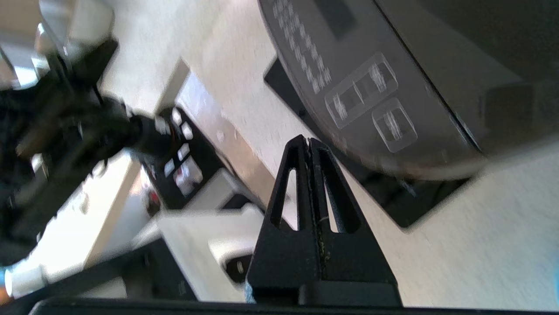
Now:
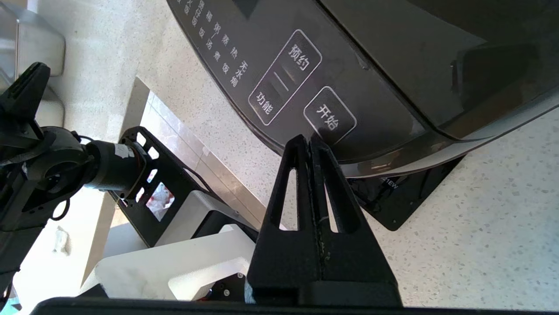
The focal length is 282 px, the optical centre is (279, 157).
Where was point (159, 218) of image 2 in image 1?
[183, 191]
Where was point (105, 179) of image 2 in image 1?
[141, 148]
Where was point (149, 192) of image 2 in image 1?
[177, 166]
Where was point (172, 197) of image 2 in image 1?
[199, 174]
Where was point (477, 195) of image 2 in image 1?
[486, 211]
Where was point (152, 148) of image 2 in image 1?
[186, 127]
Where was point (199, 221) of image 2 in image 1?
[223, 196]
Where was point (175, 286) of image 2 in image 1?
[211, 249]
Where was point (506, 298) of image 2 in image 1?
[497, 303]
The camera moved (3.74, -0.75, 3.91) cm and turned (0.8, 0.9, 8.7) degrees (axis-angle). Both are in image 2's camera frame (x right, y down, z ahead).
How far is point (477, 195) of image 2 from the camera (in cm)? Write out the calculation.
In image 1: (486, 211)
Lens distortion: small
Corrected for the turn = (486, 211) rotated by (-0.8, -0.9, -8.7) degrees = (486, 183)
Parallax in y = 183 - 195 = -12 px
Pixels from centre = 183 - 157 = 26 px
Depth = (focal length * move down - pixels from centre * move ahead) / parallax = (282 * (-0.75) - 26 * 3.91) / (-12) = (-211.5 - 101.66) / (-12) = -313.16 / (-12) = 26.1 cm
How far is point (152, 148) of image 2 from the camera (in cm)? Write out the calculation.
In image 1: (186, 127)
Lens distortion: small
Corrected for the turn = (186, 127) rotated by (-0.8, -0.9, -8.7) degrees = (178, 146)
Parallax in x = 178 - 152 = 26 px
Pixels from centre = 178 - 279 = -101 px
Depth = (focal length * move right - pixels from centre * move ahead) / parallax = (282 * 3.74 - (-101) * 3.91) / 26 = (1054.68 - (-394.91)) / 26 = 1449.59 / 26 = 55.8 cm
